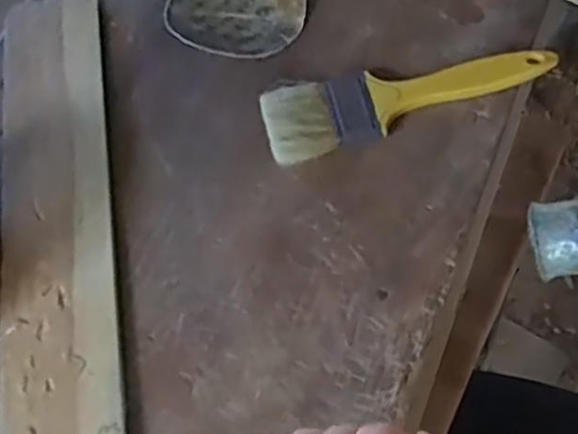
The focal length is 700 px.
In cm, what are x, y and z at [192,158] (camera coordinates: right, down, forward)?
(-5.7, -3.5, 43.7)

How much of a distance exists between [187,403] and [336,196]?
13.8cm

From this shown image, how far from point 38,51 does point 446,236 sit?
0.958 ft

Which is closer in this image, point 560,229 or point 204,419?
point 560,229

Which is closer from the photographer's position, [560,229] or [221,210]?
[560,229]

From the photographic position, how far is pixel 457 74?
1.350 ft

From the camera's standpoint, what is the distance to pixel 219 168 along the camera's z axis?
16.98 inches

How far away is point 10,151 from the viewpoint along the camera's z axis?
1.492 ft

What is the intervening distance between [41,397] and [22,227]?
10.2 centimetres

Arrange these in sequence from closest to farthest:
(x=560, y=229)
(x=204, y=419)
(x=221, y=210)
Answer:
(x=560, y=229)
(x=204, y=419)
(x=221, y=210)

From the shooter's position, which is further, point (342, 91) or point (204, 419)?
point (342, 91)

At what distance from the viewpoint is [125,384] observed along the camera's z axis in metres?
0.377

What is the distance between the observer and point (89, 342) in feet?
1.271

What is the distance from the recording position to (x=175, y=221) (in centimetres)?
42.0

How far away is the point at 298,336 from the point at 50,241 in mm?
153

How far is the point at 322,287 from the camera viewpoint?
1.257ft

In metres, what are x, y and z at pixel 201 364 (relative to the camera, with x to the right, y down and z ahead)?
(-0.045, 0.078, 0.377)

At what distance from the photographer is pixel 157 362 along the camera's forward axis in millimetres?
382

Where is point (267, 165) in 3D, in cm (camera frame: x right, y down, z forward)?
(-1.1, -3.0, 42.2)

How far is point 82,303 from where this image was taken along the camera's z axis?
399 millimetres

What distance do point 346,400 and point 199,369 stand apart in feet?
0.261

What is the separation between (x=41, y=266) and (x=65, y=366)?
6.2cm

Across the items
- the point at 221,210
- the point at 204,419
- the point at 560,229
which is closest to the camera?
the point at 560,229
